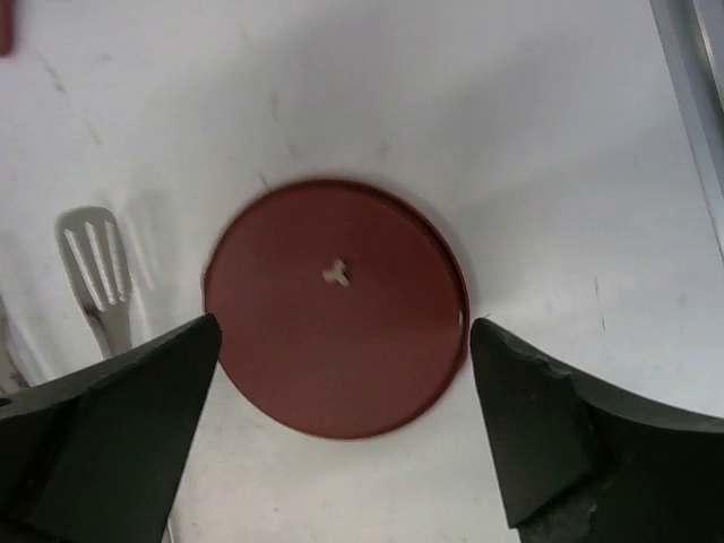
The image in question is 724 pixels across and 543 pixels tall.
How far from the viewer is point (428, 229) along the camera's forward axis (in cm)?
21.5

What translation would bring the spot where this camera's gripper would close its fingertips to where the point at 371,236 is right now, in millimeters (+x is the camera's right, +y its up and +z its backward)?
(11, 36, -64)

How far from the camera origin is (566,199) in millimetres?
203

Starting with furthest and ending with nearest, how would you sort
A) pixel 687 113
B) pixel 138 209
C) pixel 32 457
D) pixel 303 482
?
1. pixel 303 482
2. pixel 138 209
3. pixel 687 113
4. pixel 32 457

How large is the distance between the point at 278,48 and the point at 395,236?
0.351 feet

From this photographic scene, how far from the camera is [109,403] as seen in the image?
85 mm

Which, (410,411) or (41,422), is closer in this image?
(41,422)

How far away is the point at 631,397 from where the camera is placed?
83 mm

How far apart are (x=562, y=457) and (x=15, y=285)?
1.059 ft

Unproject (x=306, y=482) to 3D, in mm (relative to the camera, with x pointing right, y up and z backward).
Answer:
(-34, -124, -267)

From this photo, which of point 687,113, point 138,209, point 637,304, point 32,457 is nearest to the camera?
point 32,457

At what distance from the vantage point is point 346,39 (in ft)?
0.673

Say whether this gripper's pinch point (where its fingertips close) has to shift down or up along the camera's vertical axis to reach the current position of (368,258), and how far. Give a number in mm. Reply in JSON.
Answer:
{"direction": "up", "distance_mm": 26}

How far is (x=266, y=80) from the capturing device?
0.711 ft

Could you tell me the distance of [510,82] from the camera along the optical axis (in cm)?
19.6

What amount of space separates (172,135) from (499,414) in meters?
0.211

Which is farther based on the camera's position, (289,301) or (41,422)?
(289,301)

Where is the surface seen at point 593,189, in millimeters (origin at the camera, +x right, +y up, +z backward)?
(105, 40, -200)

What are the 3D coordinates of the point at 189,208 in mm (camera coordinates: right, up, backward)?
(-94, 38, -240)

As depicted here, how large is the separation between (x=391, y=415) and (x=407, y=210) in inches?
4.21

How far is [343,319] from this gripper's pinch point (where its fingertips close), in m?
0.076

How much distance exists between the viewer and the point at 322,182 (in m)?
0.219

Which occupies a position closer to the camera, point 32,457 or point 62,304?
point 32,457

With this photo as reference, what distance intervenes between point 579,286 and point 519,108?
88 mm

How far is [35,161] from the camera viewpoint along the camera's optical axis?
9.93 inches

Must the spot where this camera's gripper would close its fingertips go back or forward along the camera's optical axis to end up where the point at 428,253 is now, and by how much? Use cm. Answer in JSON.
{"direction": "forward", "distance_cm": 6.2}
